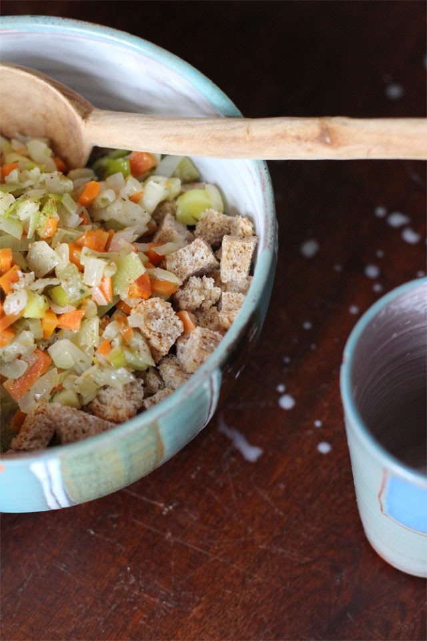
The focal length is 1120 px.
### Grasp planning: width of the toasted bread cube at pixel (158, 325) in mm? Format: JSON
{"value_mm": 15}

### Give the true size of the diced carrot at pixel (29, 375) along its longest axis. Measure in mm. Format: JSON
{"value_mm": 19}

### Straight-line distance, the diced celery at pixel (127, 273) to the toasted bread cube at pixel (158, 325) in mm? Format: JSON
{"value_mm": 22}

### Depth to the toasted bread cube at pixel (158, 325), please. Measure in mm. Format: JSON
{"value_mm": 394}

